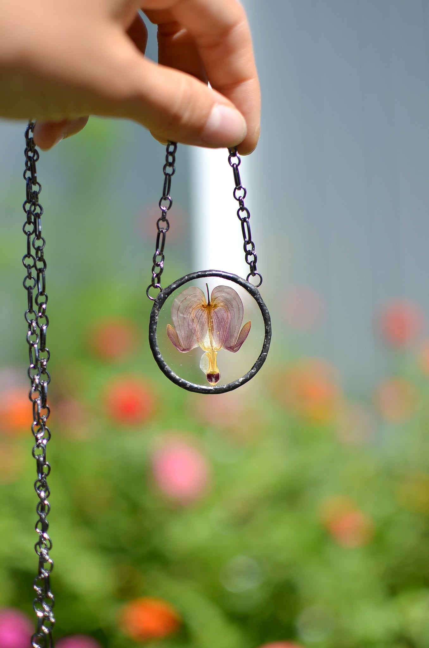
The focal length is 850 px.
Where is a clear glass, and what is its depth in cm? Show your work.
Position in the image: (223, 356)
Edges: (161, 352), (263, 325)
Span in pixels = sqrt((263 - 161)^2 + (352 - 325)^2) = 106 px
True span: about 2.8 cm
Distance = focal length * true span / span in pixels = 850 * 2.8 / 106 = 22.5 cm
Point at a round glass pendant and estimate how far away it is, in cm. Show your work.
Position in the image: (210, 331)
Edges: (185, 388), (233, 274)
Span in pixels = sqrt((233 - 185)^2 + (388 - 274)^2) = 124 px
True span: about 3.2 cm
Distance = focal length * true span / span in pixels = 850 * 3.2 / 124 = 21.9 cm
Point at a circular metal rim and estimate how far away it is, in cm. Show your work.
Position in the image: (158, 353)
Edges: (194, 390), (220, 270)
Span in pixels = sqrt((220 - 194)^2 + (390 - 270)^2) = 123 px
True span: about 3.2 cm
Distance = focal length * true span / span in pixels = 850 * 3.2 / 123 = 22.1 cm
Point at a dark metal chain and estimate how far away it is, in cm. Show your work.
Position in the image: (163, 218)
Edges: (152, 300), (171, 142)
Span in pixels = sqrt((171 - 152)^2 + (300 - 142)^2) = 159 px
True span: about 4.1 cm
Distance = focal length * true span / span in pixels = 850 * 4.1 / 159 = 21.9 cm
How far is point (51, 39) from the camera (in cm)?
16.8
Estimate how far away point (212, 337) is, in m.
0.223
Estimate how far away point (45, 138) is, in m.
0.214
